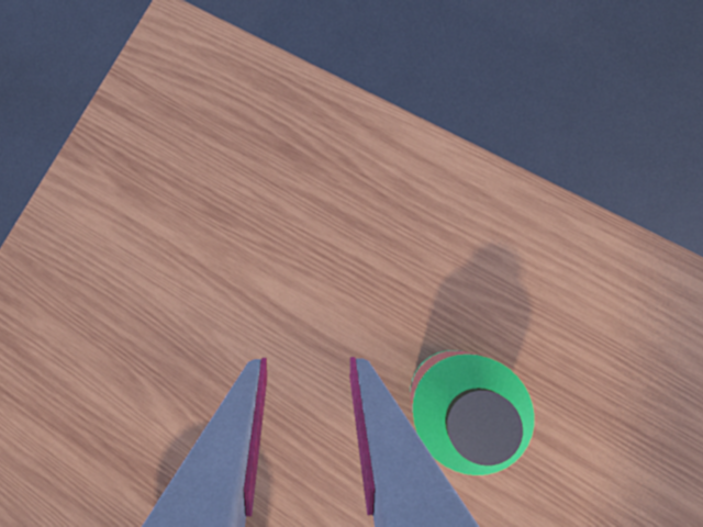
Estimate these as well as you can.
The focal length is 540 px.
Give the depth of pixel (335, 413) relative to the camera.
35.8 cm
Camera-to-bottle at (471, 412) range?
22.7 cm
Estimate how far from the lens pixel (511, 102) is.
123.4 cm
